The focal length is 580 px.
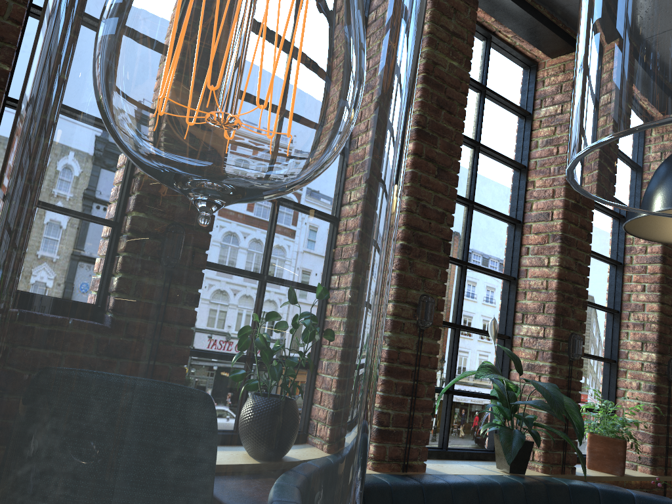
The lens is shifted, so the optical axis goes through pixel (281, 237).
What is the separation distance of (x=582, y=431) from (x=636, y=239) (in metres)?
1.82

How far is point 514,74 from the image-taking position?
3534 millimetres

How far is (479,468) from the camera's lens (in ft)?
9.24

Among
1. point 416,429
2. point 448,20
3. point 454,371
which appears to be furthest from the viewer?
point 454,371

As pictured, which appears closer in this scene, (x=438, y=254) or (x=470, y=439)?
(x=438, y=254)

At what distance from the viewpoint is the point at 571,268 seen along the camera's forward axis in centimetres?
324

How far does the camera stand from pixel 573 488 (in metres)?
2.80

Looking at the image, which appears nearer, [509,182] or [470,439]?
[470,439]

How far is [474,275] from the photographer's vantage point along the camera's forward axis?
321cm

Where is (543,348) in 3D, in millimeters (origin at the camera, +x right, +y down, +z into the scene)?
(1427, 608, 3147)

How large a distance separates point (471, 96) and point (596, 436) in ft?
7.07

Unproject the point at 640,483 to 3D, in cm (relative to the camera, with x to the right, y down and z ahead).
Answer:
(221, 152, 356)

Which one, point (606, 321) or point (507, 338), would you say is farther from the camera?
point (606, 321)

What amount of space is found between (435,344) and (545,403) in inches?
26.5

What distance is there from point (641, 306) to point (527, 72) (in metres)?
1.78

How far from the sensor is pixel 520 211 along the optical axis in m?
3.44

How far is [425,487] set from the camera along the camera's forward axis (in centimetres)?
227

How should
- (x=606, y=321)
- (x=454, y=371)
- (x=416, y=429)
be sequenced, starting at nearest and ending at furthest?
(x=416, y=429), (x=454, y=371), (x=606, y=321)

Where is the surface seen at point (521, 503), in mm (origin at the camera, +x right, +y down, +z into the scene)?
(1067, 1181, 2562)

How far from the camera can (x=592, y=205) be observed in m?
3.41

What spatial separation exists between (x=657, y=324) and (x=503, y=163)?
63.2 inches

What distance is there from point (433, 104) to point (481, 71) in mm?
887

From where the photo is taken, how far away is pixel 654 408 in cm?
372
